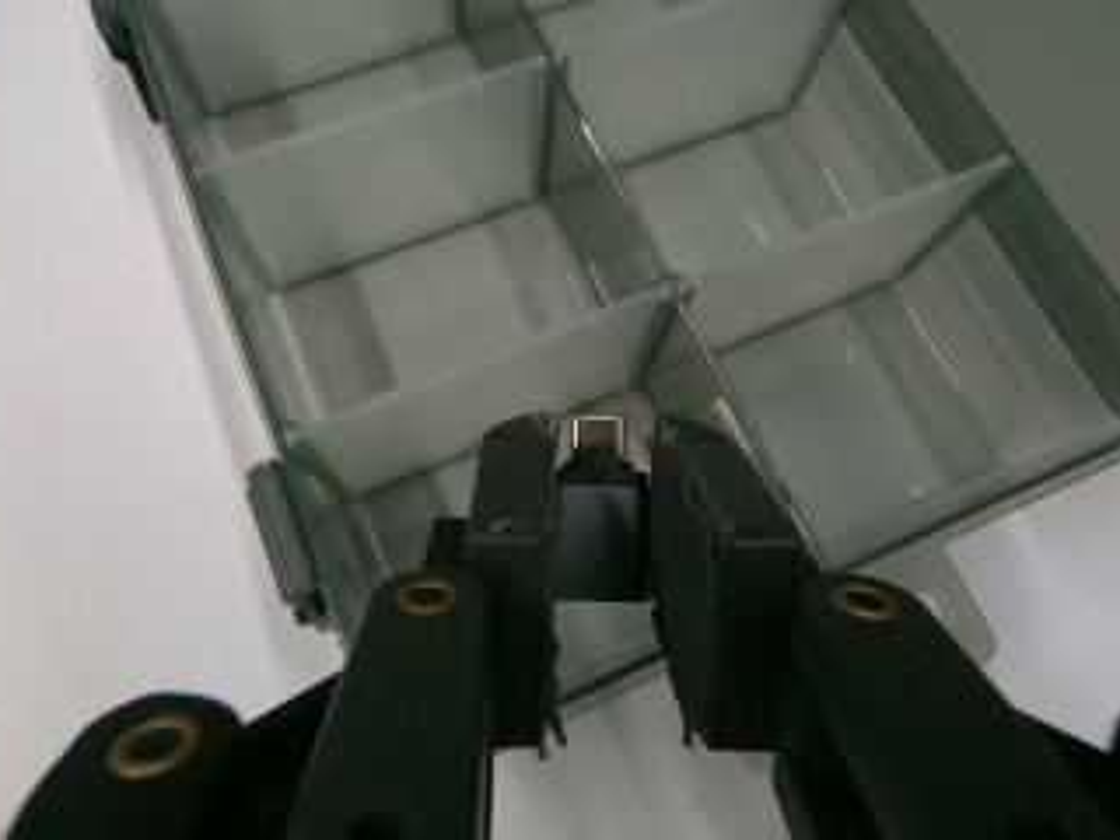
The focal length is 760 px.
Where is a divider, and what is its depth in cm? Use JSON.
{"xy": [414, 428], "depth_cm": 12.7}
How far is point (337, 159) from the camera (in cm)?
13.2
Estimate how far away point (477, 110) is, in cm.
13.4
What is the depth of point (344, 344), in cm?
15.9
